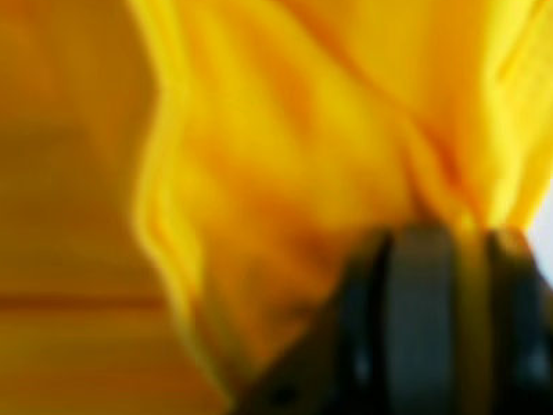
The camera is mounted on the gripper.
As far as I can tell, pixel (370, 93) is 4.5 in from the camera.
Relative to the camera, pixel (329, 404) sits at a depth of 3.2 in.
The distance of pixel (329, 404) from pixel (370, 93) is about 2.0 in.
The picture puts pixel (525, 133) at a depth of 4.4 in.
